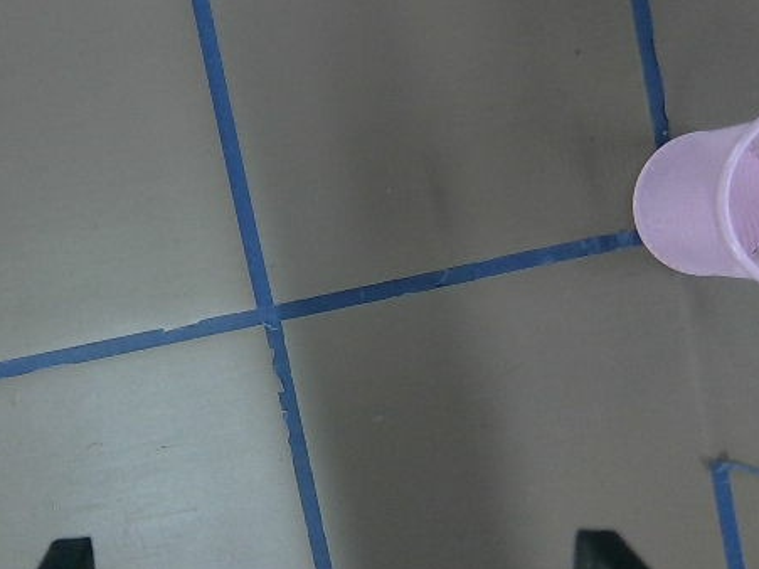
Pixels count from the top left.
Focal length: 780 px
To bring the fingertips to the cup near (x=726, y=199), the gripper must move nineteen centimetres right, seven centimetres up and twenty centimetres forward.
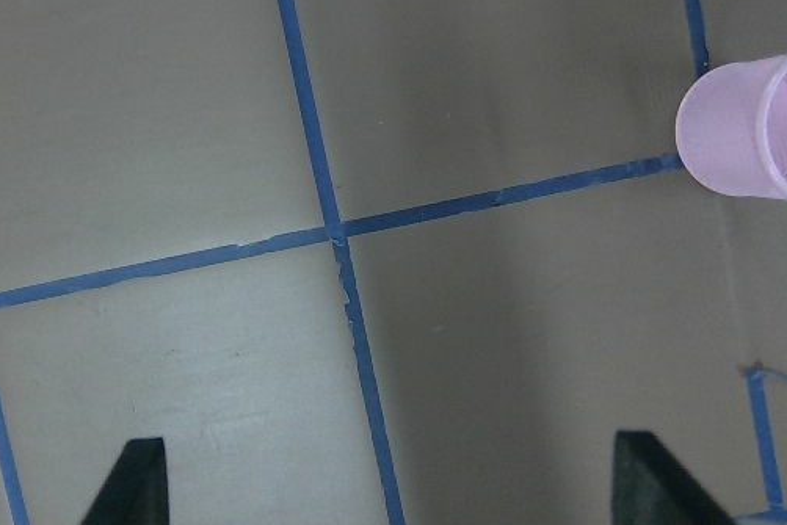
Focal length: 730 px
To bring the fingertips to the cup near (x=765, y=132), the gripper must move twenty centimetres right, six centimetres up and twenty centimetres forward.
